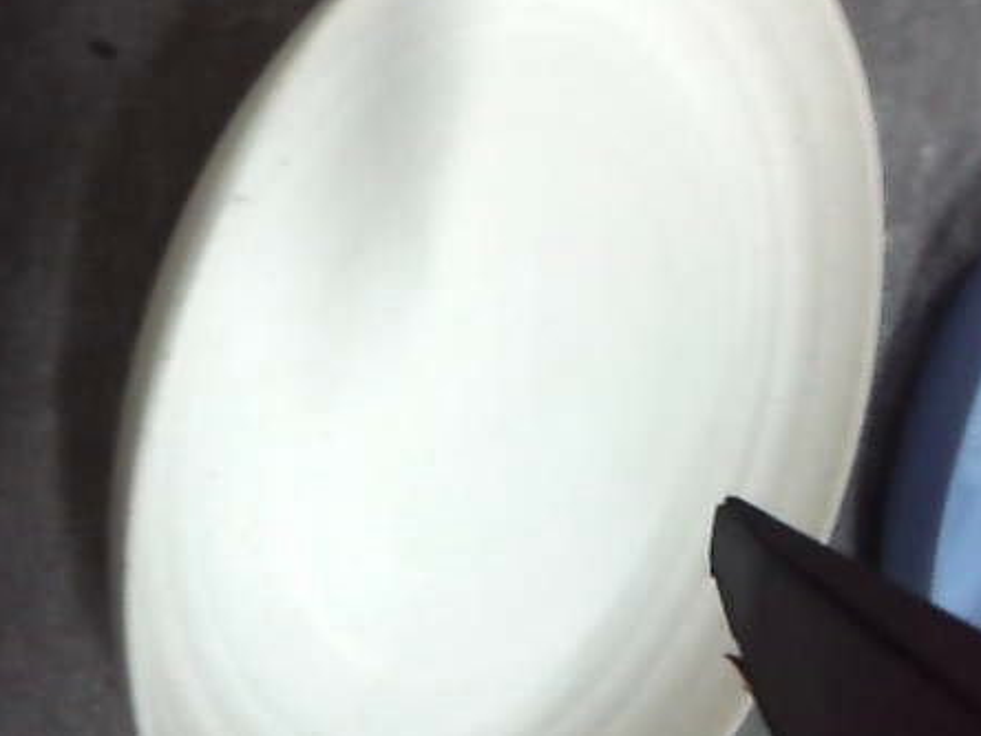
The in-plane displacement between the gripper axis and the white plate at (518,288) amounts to 34 mm to the right and 1 mm up.
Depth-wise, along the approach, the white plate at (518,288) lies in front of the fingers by 84 mm.
